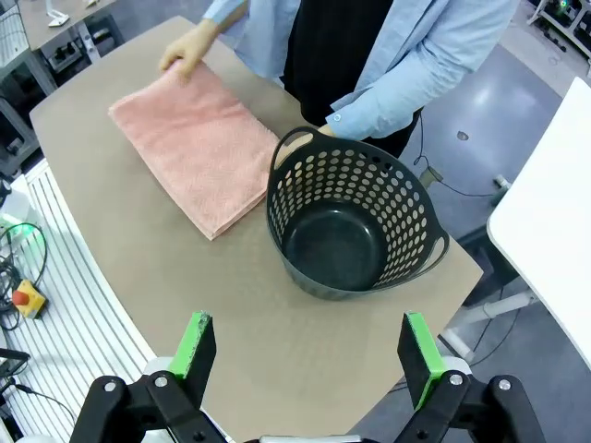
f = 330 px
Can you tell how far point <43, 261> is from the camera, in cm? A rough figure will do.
75cm
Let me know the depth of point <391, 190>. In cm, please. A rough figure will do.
55cm
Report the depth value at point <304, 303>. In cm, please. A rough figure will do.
61cm
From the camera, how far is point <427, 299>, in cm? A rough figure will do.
62cm
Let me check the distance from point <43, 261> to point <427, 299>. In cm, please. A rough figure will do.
98cm
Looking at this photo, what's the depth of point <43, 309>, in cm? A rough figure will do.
70cm
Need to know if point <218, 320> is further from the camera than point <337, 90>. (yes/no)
No
